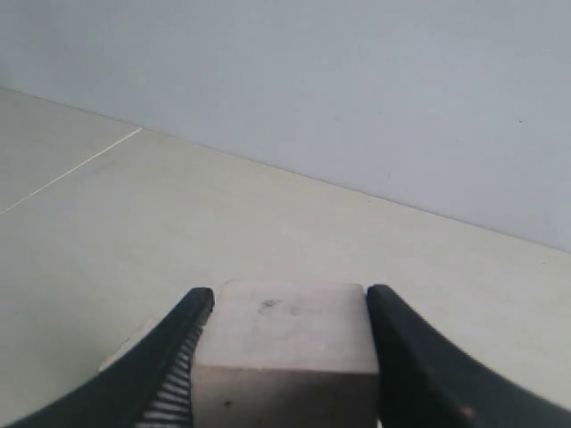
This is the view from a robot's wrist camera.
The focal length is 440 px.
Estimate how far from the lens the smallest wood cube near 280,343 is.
About 101 mm.

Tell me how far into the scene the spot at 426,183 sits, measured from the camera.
Roughly 577 mm from the viewpoint.

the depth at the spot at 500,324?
Estimated at 478 mm.

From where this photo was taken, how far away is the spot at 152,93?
870 mm from the camera.

